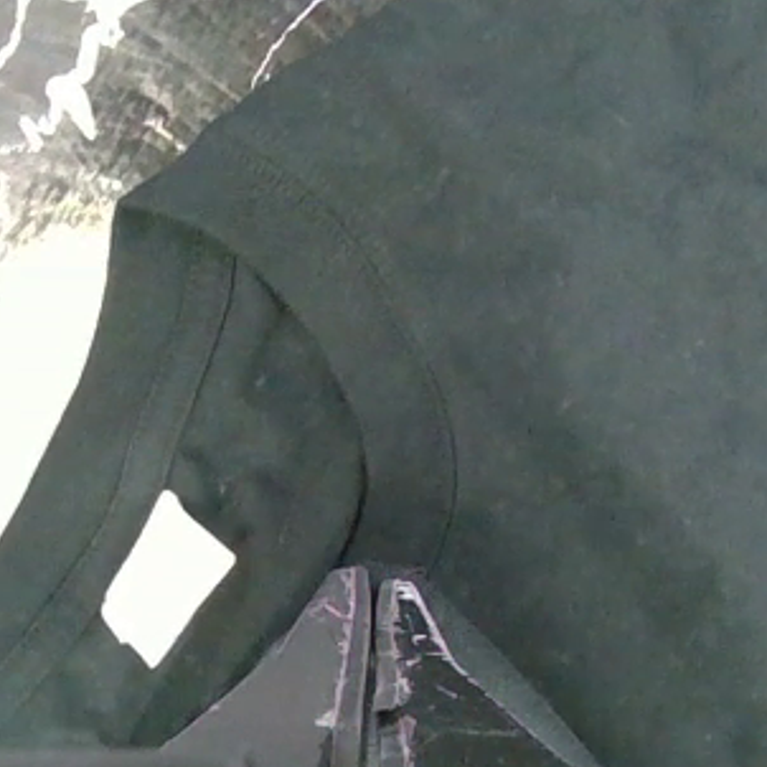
Operator: After a pan to centre the black cloth near [704, 267] that goes twice as far as needed, on which side of centre does the black cloth near [704, 267] end up, left or right?
Robot: left
Operator: If someone accidentally deleted half the image and the part of the black cloth near [704, 267] survived, which half went, right or left?
Robot: left
